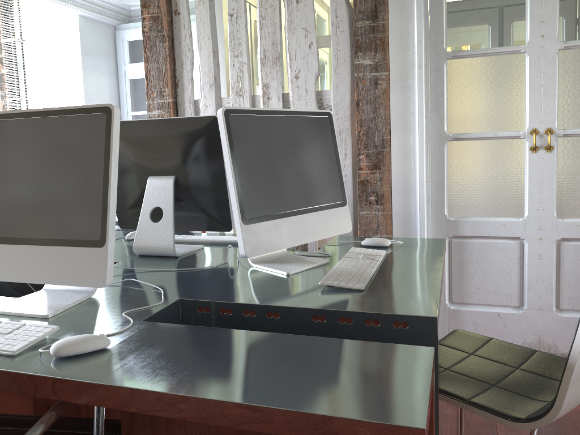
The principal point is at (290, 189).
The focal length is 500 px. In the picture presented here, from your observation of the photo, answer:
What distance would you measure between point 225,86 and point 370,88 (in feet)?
3.38

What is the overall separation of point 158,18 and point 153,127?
1459 mm

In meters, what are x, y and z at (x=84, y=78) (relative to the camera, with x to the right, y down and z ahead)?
(-2.56, -1.38, 6.23)

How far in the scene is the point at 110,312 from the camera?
1171 millimetres

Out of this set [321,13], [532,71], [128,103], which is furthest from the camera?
[128,103]

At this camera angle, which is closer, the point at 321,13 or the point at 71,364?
the point at 71,364

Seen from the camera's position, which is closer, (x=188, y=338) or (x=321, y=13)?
(x=188, y=338)

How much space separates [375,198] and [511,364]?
1320mm

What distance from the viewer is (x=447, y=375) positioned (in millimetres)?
1382

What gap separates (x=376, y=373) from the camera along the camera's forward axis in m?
0.82

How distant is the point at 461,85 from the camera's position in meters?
2.53

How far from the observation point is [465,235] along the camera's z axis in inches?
102

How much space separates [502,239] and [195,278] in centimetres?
174

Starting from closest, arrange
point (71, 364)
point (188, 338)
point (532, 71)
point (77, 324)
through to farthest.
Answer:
point (71, 364) → point (188, 338) → point (77, 324) → point (532, 71)

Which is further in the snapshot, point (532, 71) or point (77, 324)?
point (532, 71)

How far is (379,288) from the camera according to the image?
1.28 m

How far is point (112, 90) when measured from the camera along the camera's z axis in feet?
22.2

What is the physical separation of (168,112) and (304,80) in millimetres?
854

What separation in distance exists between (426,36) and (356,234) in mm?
1093

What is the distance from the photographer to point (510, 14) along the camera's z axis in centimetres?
243

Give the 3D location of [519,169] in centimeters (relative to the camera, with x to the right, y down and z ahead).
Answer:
(114, -10, 249)

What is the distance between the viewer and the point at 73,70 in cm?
624

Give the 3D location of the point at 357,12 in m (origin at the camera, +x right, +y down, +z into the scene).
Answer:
(0.35, -0.92, 2.60)
